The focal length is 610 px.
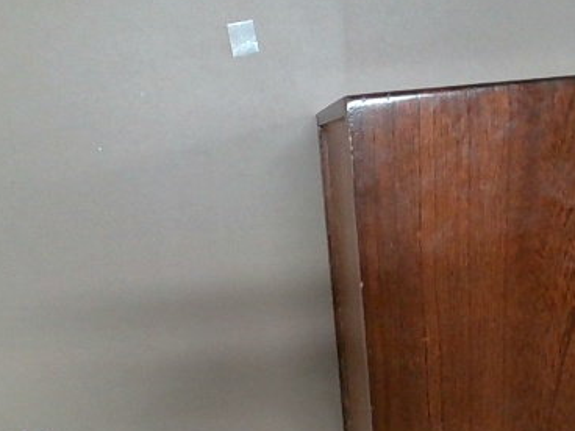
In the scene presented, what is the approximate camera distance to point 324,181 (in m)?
0.558

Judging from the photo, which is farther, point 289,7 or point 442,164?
point 289,7

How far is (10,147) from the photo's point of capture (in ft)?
1.819

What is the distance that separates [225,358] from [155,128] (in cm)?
22.9

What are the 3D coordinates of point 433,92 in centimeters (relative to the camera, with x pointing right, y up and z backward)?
(8.5, 7.2, -35.8)

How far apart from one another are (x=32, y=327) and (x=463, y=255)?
416 mm

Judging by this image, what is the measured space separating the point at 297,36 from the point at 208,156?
0.450 feet

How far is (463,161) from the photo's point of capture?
0.361m

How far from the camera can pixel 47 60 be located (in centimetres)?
54.8

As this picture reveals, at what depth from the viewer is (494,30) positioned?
1.846 feet

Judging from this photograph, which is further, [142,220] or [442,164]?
[142,220]

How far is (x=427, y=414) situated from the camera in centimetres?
37.7

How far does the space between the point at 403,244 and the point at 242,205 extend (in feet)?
0.772

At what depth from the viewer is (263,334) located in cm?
58.4

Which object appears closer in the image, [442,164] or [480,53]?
[442,164]

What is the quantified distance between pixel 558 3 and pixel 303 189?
289mm

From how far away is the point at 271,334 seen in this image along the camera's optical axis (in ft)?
1.917

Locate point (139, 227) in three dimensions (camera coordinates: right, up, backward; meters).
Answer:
(-0.140, -0.011, -0.568)

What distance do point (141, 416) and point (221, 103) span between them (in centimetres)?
31.3

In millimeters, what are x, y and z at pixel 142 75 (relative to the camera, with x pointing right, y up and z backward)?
(-133, 128, -553)

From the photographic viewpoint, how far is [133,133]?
21.98 inches
